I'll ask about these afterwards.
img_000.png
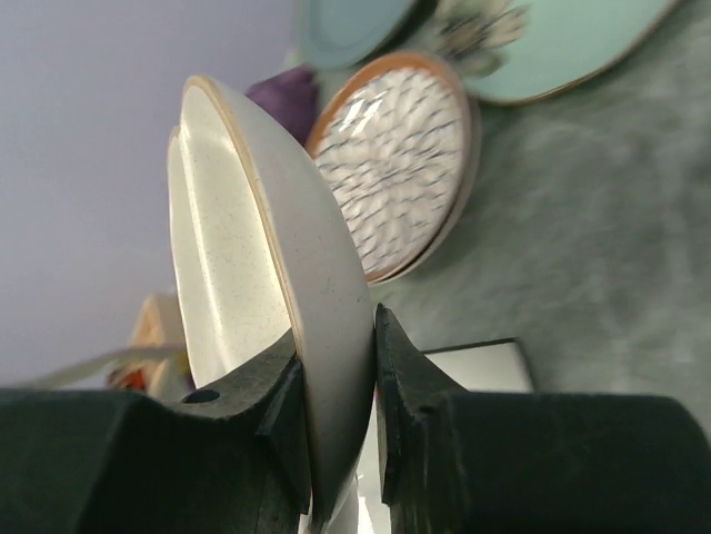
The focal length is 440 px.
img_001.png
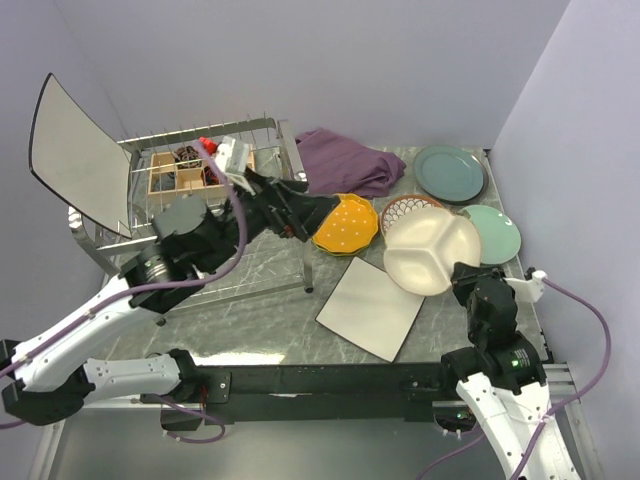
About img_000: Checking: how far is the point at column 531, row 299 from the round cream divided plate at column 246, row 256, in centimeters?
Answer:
20.2
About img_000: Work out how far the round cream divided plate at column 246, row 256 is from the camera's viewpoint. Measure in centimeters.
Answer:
21.3
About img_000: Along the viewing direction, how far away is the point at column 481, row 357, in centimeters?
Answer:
31.9
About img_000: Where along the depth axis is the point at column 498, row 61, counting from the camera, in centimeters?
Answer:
34.6
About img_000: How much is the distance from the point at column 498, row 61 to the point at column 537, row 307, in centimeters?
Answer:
19.7
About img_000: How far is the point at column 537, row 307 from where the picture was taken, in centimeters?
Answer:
30.4
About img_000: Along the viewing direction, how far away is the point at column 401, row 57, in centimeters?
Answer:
38.0
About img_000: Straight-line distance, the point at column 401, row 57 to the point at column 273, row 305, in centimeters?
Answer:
27.6
